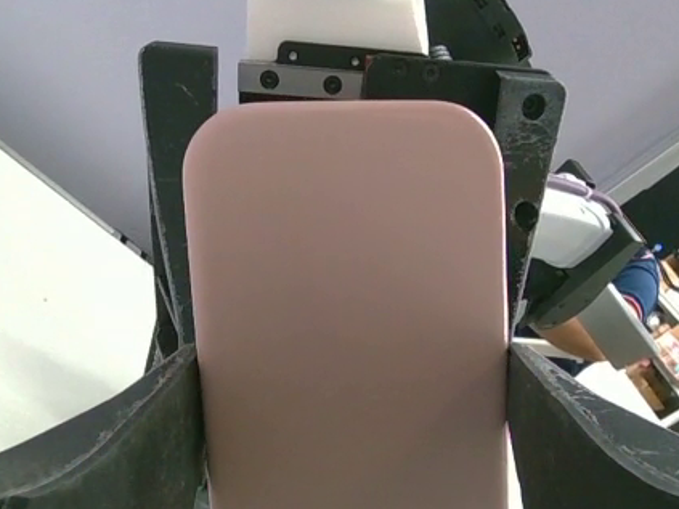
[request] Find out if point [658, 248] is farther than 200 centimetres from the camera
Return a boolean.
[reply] False
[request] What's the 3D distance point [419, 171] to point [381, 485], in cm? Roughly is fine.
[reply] It's about 7 centimetres.
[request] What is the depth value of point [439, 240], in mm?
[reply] The camera is 129 millimetres from point [439, 240].
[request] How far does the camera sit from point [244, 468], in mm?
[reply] 134 millimetres.
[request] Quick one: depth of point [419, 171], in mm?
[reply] Point [419, 171] sits about 128 millimetres away.
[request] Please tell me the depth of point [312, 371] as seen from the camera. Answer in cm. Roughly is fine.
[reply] The depth is 13 centimetres.
